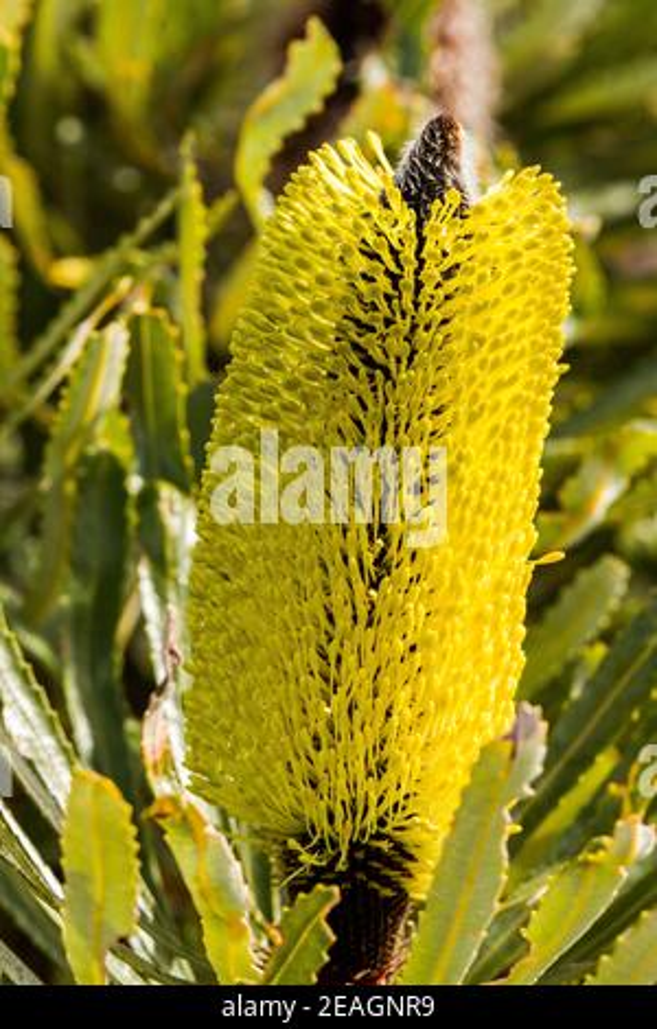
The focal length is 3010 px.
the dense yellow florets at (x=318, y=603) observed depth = 62.3 centimetres
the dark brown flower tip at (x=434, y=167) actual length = 2.2 centimetres
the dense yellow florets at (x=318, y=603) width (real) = 6.8 centimetres
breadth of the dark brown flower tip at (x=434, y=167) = 1.3 centimetres
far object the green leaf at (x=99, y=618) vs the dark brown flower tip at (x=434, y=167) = The green leaf
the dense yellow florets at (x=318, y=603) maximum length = 14.0 centimetres
